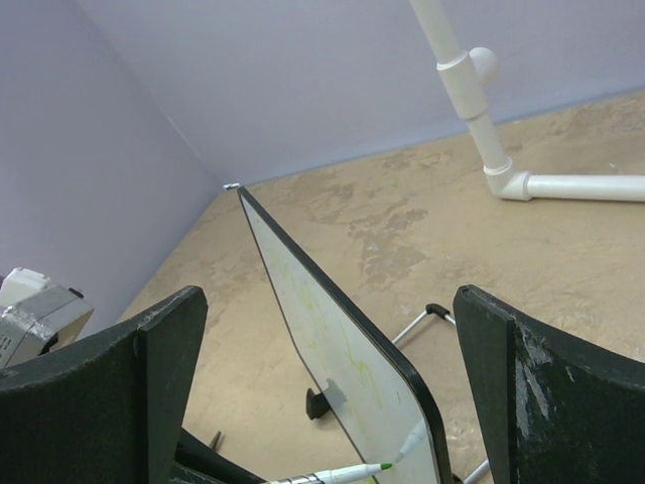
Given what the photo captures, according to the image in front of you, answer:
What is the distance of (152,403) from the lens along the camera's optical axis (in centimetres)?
10.5

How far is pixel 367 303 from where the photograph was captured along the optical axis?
525 mm

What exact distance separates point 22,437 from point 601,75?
71.7cm

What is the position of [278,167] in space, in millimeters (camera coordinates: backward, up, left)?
(-978, 164, 97)

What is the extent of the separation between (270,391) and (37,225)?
0.568m

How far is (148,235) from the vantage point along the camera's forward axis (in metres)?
0.948

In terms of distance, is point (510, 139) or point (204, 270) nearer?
point (510, 139)

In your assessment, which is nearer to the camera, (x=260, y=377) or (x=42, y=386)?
(x=42, y=386)

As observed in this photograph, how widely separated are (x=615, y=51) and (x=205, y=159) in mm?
839

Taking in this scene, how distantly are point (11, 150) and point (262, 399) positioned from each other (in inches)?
25.09

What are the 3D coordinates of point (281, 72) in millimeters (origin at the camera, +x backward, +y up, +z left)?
(-797, 307, 74)

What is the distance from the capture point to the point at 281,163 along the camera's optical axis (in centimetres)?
96.7

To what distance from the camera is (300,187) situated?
2.820ft

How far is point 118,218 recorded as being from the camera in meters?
0.900

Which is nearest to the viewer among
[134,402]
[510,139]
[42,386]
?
[42,386]

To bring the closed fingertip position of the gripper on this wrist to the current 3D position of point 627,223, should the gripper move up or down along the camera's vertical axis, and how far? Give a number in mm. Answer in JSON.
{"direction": "up", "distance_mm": 47}

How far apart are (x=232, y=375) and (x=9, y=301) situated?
1.208ft

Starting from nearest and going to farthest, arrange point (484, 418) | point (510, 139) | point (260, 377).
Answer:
point (484, 418) → point (260, 377) → point (510, 139)

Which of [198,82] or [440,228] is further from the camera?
[198,82]

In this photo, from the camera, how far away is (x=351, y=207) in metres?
0.704

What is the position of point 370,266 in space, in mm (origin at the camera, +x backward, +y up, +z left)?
(-571, -32, -63)

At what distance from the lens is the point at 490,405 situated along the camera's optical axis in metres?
0.114

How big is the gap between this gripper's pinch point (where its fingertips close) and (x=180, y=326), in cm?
4.9

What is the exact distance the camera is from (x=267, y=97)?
0.851 m

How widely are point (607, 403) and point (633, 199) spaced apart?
0.445 m

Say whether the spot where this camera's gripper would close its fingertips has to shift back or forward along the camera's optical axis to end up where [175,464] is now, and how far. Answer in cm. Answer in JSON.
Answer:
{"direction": "forward", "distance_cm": 9.2}

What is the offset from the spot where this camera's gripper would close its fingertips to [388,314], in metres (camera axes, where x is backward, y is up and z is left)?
(-0.346, -0.053, -0.073)
